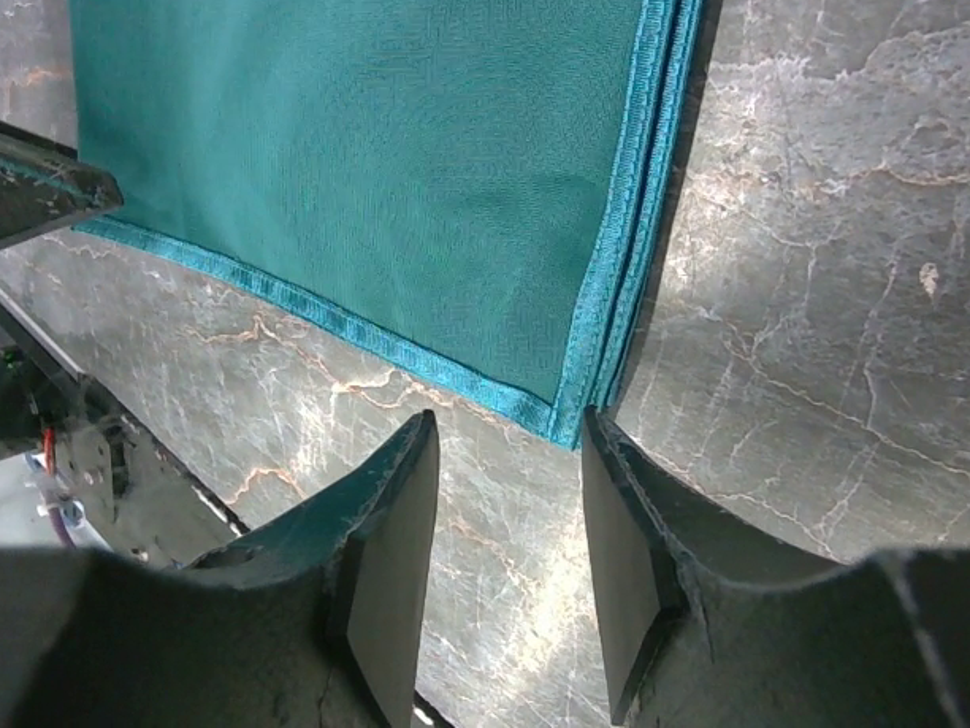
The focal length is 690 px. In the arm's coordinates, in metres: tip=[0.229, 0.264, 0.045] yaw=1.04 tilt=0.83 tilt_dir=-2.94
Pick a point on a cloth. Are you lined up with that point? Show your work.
Cloth: pixel (378, 134)
Where the gripper would land, going straight down: (583, 386)
Error right in the picture ~ -0.073 m
Error up in the picture ~ 0.061 m
Picture right, in the arm's axes = (cos(yaw), sin(yaw)) = (cos(1.04), sin(1.04)) = (0.506, 0.862)
Picture up, in the arm's axes = (-sin(yaw), cos(yaw)) = (-0.862, 0.506)
Move = error right * picture right + error up * picture up = -0.073 * (0.506, 0.862) + 0.061 * (-0.862, 0.506) = (-0.090, -0.032) m
Target = tip + move = (0.229, 0.264) + (-0.090, -0.032) = (0.139, 0.232) m
Length of the move = sqrt((-0.090)**2 + (-0.032)**2) = 0.096 m
Lined up (within 0.02 m)? 0.096 >= 0.02, so no
